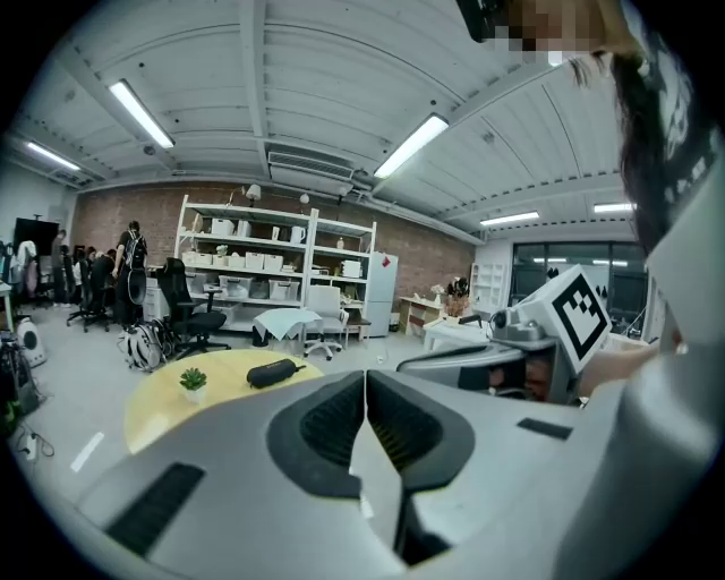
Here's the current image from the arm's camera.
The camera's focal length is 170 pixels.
Measure the straight-line distance from the case at (274, 370) to the point at (347, 158). Measure in feet. Number only.
Answer: 8.5
camera to the point at (416, 299) distance pls
Measure in feet. Number only.
Answer: 10.8
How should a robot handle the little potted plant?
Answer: Grip it gently by the pot and keep it upright so the leaves aren't crushed.
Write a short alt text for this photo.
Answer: A wide fisheye view from a gripper shows a workshop-like room with shelves, chairs, people and a yellow table.
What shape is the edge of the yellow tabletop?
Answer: Rounded
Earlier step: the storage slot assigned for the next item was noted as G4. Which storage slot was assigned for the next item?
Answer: Slot G4
